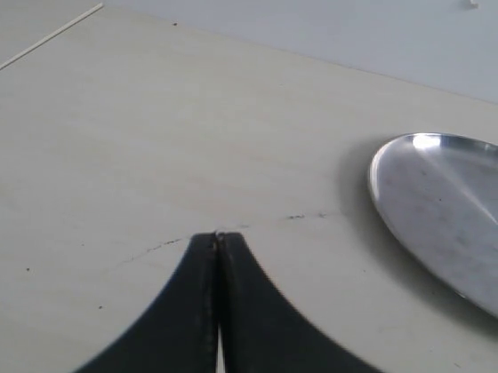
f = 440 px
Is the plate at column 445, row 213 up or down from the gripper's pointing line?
Down
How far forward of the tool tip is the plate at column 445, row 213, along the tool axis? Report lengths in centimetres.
26.5 centimetres
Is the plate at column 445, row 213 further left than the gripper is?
No
